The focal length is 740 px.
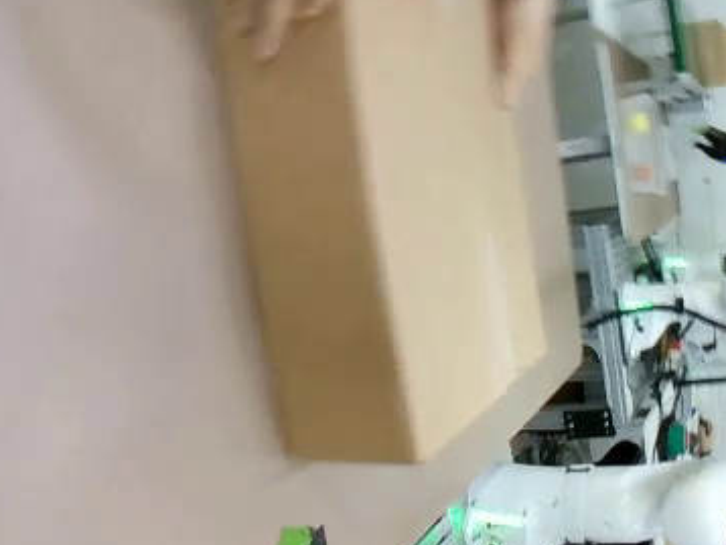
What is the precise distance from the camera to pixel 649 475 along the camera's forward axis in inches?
35.70

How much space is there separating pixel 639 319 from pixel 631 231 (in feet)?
0.795

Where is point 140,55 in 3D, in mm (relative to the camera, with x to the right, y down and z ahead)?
(-131, -125, 403)

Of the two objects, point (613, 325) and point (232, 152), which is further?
point (613, 325)

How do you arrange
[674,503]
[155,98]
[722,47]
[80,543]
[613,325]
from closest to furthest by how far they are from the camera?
[80,543] → [155,98] → [674,503] → [613,325] → [722,47]

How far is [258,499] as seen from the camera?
454 mm

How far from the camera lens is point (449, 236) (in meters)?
0.498

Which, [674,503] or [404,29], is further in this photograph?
[674,503]

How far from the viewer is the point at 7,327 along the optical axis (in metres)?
0.320

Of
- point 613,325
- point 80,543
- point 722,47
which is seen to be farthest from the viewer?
point 722,47

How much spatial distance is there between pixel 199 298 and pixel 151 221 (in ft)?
0.186

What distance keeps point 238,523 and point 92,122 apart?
0.822ft

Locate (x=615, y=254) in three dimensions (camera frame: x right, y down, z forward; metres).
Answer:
(0.687, -0.054, 1.929)

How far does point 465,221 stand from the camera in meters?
0.526

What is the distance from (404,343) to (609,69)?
1.656m

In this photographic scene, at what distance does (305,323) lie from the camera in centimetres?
46.1

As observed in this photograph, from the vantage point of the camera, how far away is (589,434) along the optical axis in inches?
76.29

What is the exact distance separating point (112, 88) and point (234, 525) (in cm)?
26.6

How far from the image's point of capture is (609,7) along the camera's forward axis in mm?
1879

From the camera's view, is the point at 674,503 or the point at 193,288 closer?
the point at 193,288

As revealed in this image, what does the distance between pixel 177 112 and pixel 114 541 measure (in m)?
0.245

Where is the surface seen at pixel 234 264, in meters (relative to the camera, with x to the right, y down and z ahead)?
(-0.081, -0.005, 0.458)

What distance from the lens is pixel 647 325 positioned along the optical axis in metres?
1.927
